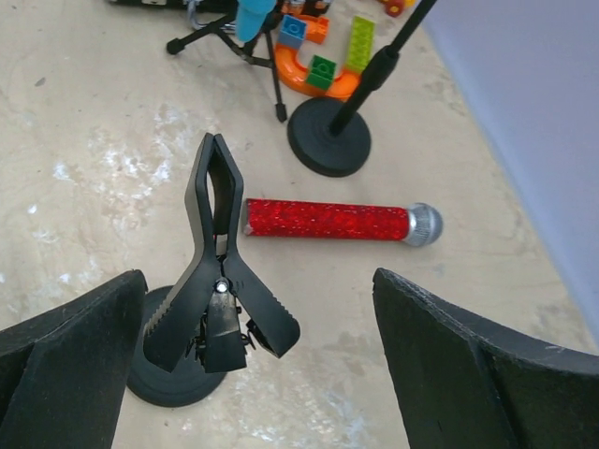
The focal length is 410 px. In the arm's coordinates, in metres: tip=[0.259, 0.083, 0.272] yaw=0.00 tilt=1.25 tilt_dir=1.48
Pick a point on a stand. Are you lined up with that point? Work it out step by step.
Stand: at (328, 136)
Where the gripper would land if lowered vertically: (256, 301)
Offset right in the picture: about 0.149 m
Offset up in the picture: about 0.272 m
Picture right, in the arm's axes = (cos(yaw), sin(yaw)) = (cos(0.00), sin(0.00)) = (1.000, 0.000)
Picture up, in the arm's axes = (-sin(yaw), cos(yaw)) = (0.000, 1.000)
Move = offset right * picture right + offset up * picture up = 0.149 * (1.000, 0.000) + 0.272 * (0.000, 1.000) = (0.149, 0.272) m
Goal = tip + move = (0.259, 0.083) + (0.149, 0.272) = (0.408, 0.355) m
Distance to move = sqrt(0.149^2 + 0.272^2) = 0.310 m
Lined up (within 0.02 m)? 0.310 >= 0.02, so no
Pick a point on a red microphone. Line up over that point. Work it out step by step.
Red microphone: at (279, 219)
Where the gripper would land if lowered vertically: (256, 301)
Offset right in the picture: about 0.080 m
Offset up in the picture: about 0.146 m
Picture right, in the arm's axes = (cos(yaw), sin(yaw)) = (cos(0.00), sin(0.00)) = (1.000, 0.000)
Picture up, in the arm's axes = (-sin(yaw), cos(yaw)) = (0.000, 1.000)
Move = offset right * picture right + offset up * picture up = 0.080 * (1.000, 0.000) + 0.146 * (0.000, 1.000) = (0.080, 0.146) m
Goal = tip + move = (0.259, 0.083) + (0.080, 0.146) = (0.339, 0.229) m
Distance to move = sqrt(0.080^2 + 0.146^2) = 0.166 m
Already lined up (within 0.02 m)? 0.166 >= 0.02, so no
